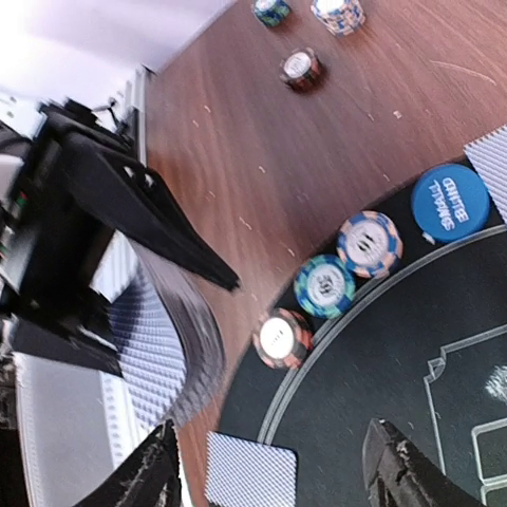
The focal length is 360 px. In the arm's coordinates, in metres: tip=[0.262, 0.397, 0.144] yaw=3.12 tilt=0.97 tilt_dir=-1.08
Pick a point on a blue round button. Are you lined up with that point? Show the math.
Blue round button: at (449, 201)
Spot straight below the gripper: (401, 408)
Offset right in the picture ≈ 0.049 m
Offset up in the picture ≈ 0.116 m
Picture right, in the arm's axes = (cos(yaw), sin(yaw)) = (cos(3.12), sin(3.12)) = (-1.000, 0.022)
Picture up, in the arm's axes = (-sin(yaw), cos(yaw)) = (-0.022, -1.000)
Move = offset right * picture right + offset up * picture up = 0.049 * (-1.000, 0.022) + 0.116 * (-0.022, -1.000) = (-0.052, -0.115) m
New position = tip + move = (0.262, 0.397) + (-0.052, -0.115) = (0.210, 0.282) m
Length of the move = sqrt((-0.052)^2 + (-0.115)^2) = 0.126 m
Lined up (within 0.02 m)? 0.126 >= 0.02, so no
